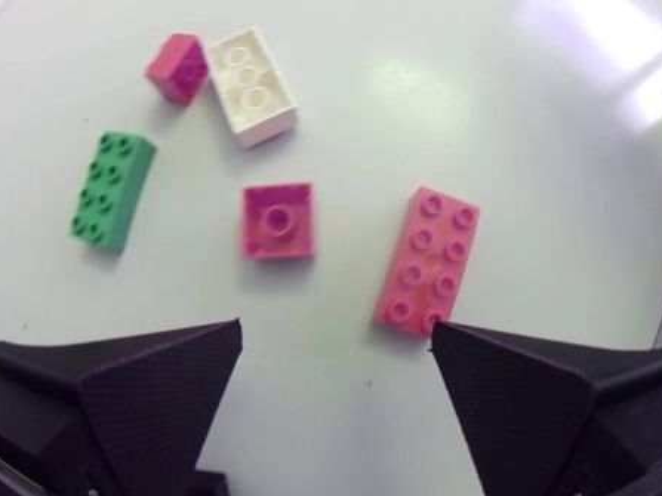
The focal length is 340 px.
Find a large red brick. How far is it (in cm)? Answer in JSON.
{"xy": [425, 259], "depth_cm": 14.1}
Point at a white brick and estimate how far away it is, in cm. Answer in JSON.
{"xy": [251, 86], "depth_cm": 15.2}
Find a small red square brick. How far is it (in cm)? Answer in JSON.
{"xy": [276, 222], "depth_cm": 14.4}
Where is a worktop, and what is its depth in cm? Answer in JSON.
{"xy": [550, 148], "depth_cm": 16.7}
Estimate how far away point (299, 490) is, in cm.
14.6
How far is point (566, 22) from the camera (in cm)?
18.1
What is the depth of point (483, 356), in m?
0.08
